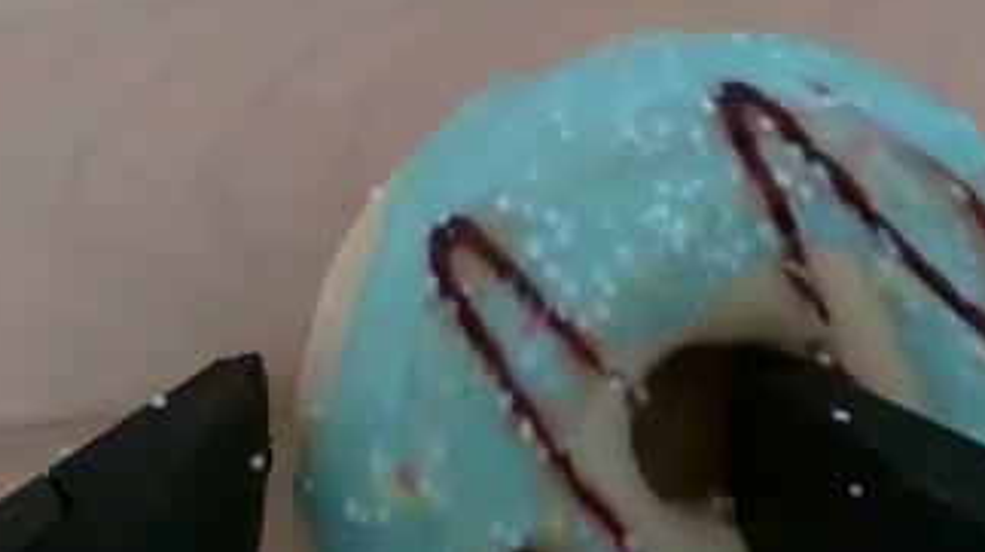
* **lateral correction for the mint-iced donut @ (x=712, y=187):** Right.
* **the mint-iced donut vertical displacement from gripper boresight, wrist camera:** 22 millimeters up.
